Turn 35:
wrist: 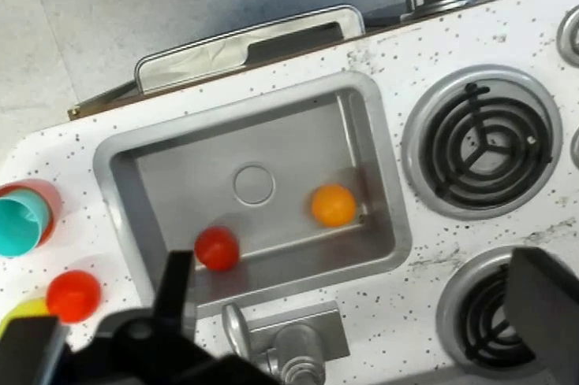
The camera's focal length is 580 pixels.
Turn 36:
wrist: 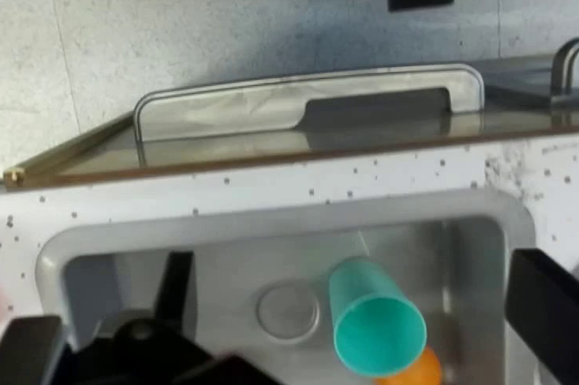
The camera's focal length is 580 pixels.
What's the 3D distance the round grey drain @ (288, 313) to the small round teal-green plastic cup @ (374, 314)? 2.8 in
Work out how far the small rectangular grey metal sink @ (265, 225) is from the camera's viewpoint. 11.4 in
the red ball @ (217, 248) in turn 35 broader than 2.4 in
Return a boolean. false
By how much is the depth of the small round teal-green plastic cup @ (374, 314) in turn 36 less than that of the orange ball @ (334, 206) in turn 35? 8.9 in
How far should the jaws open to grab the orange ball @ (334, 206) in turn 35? 1.8 in
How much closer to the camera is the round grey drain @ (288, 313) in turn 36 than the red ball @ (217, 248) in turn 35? 7.3 in
